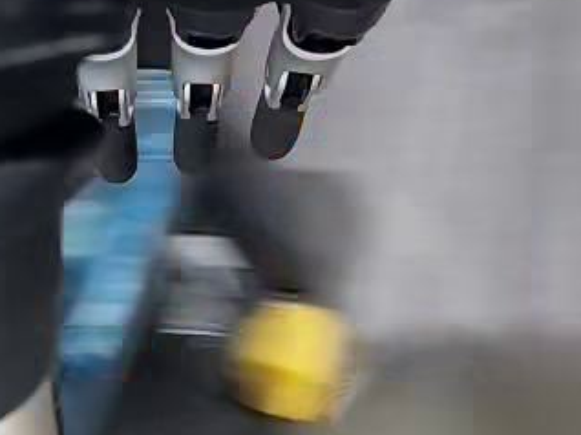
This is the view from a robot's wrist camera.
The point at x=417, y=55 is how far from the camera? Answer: 71.9 cm.
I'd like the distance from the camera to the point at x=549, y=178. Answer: 61.9 cm.
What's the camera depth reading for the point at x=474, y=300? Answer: 59.6 cm.
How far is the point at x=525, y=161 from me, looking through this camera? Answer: 63.1 cm.
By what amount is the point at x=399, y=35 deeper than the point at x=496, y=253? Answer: 13.2 cm.
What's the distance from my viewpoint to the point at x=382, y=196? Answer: 66.9 cm.
